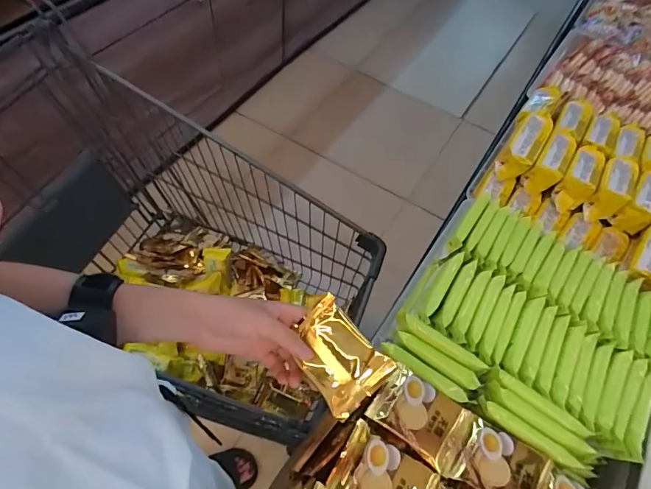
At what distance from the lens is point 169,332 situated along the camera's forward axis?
38.9cm

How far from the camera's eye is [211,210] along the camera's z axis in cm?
96.4

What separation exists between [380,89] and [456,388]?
6.037 feet

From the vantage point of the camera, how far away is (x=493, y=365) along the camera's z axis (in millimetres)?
463

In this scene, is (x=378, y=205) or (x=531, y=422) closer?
(x=531, y=422)

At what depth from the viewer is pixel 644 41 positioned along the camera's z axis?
38.01 inches

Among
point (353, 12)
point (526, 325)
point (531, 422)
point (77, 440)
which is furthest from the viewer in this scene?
point (353, 12)

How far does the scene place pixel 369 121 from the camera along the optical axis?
196.0cm

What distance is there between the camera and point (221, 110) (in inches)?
74.02

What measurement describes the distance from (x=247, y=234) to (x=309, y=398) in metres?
0.391

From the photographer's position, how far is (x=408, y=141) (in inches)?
78.63

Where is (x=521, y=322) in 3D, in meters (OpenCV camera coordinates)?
(0.233, 0.092, 0.502)

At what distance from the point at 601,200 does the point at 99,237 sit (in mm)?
927

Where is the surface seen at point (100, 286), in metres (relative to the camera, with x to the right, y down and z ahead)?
(-0.203, 0.038, 0.381)

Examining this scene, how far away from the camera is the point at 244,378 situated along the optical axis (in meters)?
0.818

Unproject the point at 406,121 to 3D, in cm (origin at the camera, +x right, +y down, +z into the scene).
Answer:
(38.2, -58.1, 199.7)

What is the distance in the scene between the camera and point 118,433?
285mm

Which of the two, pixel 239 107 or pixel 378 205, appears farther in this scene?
pixel 239 107

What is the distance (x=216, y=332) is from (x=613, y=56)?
98.6cm

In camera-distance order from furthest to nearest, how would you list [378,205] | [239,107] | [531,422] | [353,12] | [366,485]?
[353,12] → [239,107] → [378,205] → [531,422] → [366,485]

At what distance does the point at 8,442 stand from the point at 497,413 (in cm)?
41.0

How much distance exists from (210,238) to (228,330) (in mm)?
644

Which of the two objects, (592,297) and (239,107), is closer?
(592,297)
